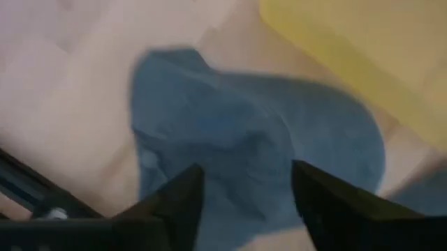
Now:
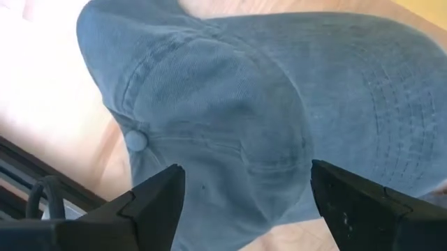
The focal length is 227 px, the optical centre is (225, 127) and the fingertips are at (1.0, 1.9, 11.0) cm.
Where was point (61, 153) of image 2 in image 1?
[66, 170]
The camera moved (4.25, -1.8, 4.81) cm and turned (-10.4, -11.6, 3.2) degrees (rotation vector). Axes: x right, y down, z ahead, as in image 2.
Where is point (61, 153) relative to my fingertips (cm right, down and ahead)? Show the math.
In image 1: (66, 170)
Lens distortion: small
With the camera's turn undone = (66, 170) rotated by (10.4, 11.6, -3.2) degrees = (130, 132)
Shift in x = 130 - 61 = 69 px
Pixels from centre = 130 - 225 = -95 px
Depth = (focal length · move right - pixels from centre · move ahead) / shift = (227 · 4.25 - (-95) · 4.81) / 69 = (964.75 - (-456.95)) / 69 = 1421.7 / 69 = 20.6 cm
Right of the camera ≈ -15.1 cm
Down from the camera ≈ 2.4 cm
Offset = (right, down, depth) - fingertips = (-15.1, 2.4, 20.6) - (1.0, 1.9, 11.0) = (-16.1, 0.5, 9.6) cm
If I closed now, would that point be between the fingertips? no
